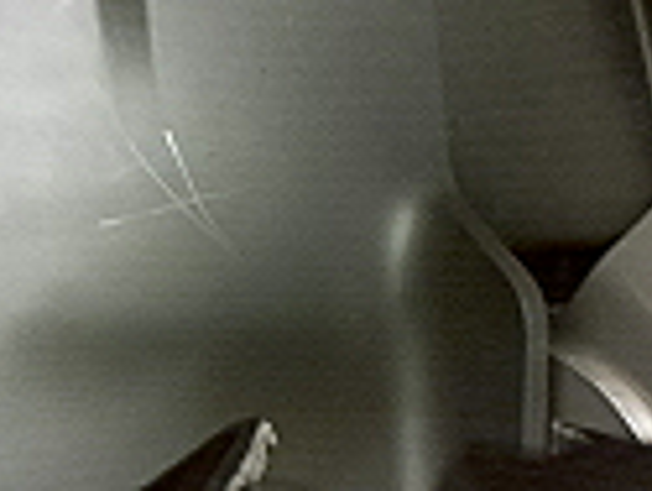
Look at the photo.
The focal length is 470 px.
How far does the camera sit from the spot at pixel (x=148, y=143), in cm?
16.4 centimetres

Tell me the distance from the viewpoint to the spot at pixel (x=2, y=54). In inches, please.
5.8 inches

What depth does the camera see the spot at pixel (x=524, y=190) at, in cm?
26.9 centimetres

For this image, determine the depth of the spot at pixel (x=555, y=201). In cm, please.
27.8 centimetres

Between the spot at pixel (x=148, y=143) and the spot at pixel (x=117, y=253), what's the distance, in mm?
40 millimetres

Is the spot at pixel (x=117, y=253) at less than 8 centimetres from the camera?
no

